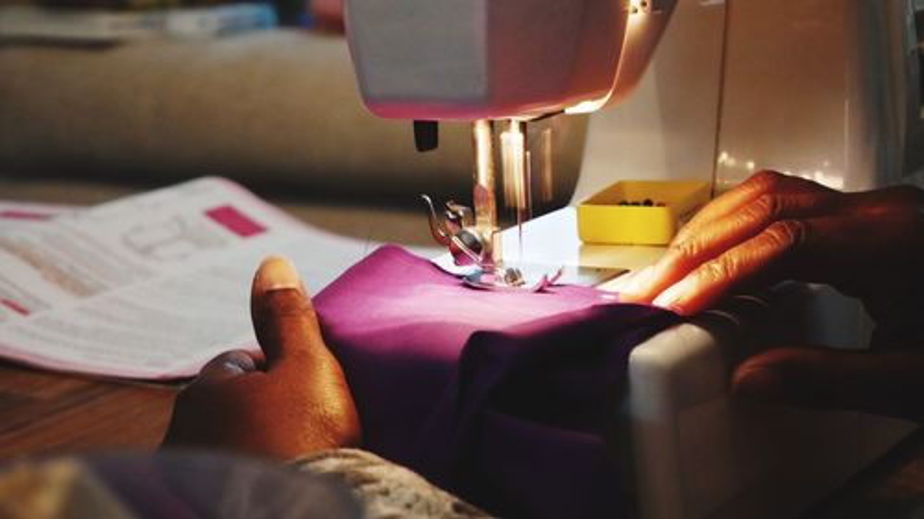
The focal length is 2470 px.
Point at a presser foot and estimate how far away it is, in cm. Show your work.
Pixel: (510, 279)
Edge pixels: (462, 279), (557, 279)
Size in the image = 557 - 462 = 95 px
Real size: about 3.5 cm
Distance = focal length * real size / size in the image = 2470 * 3.5 / 95 = 91.0 cm
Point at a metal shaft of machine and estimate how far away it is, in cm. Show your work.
Pixel: (486, 191)
Edge pixels: (481, 120), (492, 266)
Size in the image = sqrt((492 - 481)^2 + (266 - 120)^2) = 146 px
Real size: about 5.3 cm
Distance = focal length * real size / size in the image = 2470 * 5.3 / 146 = 89.7 cm
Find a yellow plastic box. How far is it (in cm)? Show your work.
Pixel: (640, 217)
Edge pixels: (579, 226), (708, 196)
Size in the image = sqrt((708 - 579)^2 + (226 - 196)^2) = 132 px
Real size: about 5.2 cm
Distance = focal length * real size / size in the image = 2470 * 5.2 / 132 = 97.3 cm
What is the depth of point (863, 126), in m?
0.964
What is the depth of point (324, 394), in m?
0.855
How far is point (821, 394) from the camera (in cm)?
86.9
